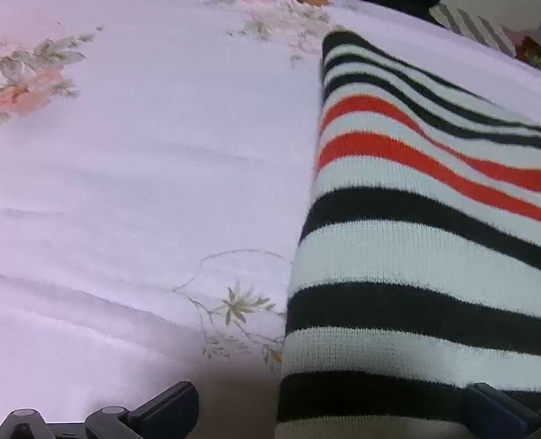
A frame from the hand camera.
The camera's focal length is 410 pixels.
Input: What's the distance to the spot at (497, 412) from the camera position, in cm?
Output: 9.4 cm
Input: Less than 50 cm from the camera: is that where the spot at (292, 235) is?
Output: Yes
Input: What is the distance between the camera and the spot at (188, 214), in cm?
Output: 18.0 cm
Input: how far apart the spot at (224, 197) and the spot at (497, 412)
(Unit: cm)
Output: 14.4 cm
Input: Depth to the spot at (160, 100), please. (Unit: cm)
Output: 23.2 cm
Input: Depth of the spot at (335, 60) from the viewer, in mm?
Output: 238 mm
